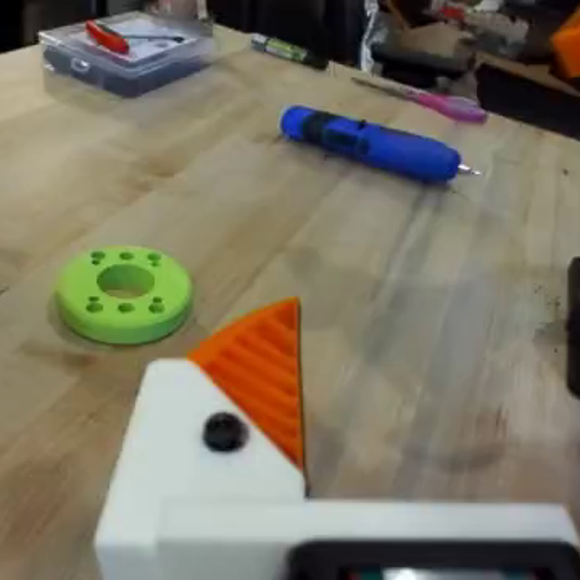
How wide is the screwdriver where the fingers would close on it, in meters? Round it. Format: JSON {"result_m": 0.05}
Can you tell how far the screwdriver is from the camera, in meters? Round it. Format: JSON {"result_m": 0.64}
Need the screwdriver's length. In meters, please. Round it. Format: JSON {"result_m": 0.25}
